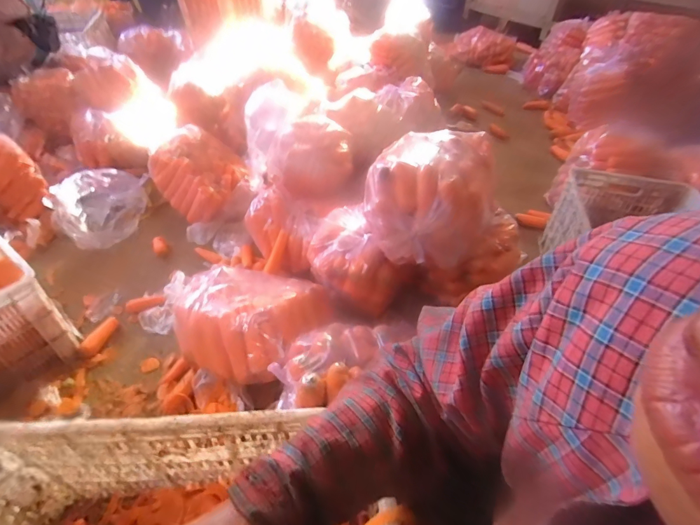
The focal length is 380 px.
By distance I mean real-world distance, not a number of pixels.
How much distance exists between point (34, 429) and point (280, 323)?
41.8cm

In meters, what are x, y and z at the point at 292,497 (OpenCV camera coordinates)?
(-0.042, 0.170, 0.279)

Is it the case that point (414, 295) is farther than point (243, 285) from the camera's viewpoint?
Yes

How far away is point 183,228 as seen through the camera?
4.115 ft

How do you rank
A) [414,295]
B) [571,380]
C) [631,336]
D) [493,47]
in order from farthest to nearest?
[493,47] → [414,295] → [571,380] → [631,336]

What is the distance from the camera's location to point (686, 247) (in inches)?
7.18

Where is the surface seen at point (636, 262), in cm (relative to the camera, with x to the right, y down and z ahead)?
(14.3, 0.0, 19.2)

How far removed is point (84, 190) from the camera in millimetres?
1250

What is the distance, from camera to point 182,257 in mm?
1190

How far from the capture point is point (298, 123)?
3.693ft

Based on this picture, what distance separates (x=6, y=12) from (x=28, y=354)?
4.951 feet

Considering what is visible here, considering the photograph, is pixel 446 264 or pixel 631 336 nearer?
pixel 631 336

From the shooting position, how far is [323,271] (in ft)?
2.878

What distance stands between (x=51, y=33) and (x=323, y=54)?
116.6cm

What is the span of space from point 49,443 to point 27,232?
0.892m

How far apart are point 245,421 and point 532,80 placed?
228.3 centimetres

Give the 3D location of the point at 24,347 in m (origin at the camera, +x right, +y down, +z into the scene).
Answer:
(-0.692, 0.182, 0.819)

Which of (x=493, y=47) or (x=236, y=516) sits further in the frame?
(x=493, y=47)

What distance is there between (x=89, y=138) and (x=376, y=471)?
5.295 ft

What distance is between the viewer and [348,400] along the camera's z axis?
355 millimetres

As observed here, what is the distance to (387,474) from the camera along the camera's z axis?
1.066ft

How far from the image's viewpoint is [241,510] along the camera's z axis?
0.267 meters

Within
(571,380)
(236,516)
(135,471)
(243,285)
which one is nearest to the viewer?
(571,380)
